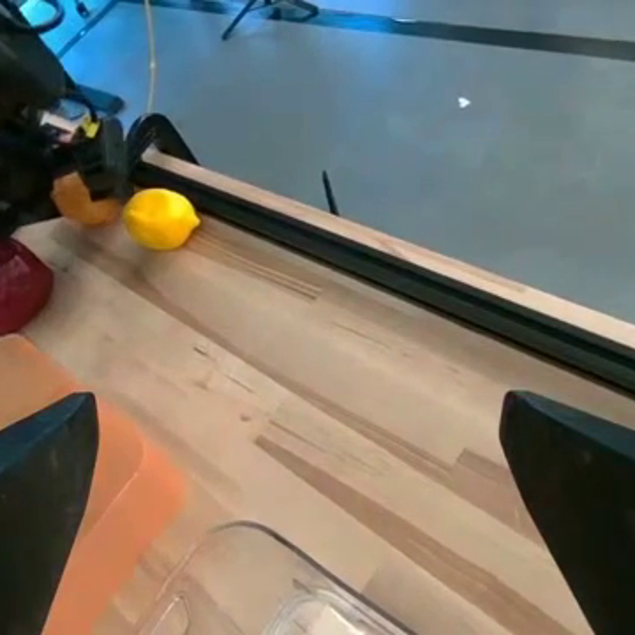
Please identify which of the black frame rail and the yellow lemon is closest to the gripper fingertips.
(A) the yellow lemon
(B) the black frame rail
(B) the black frame rail
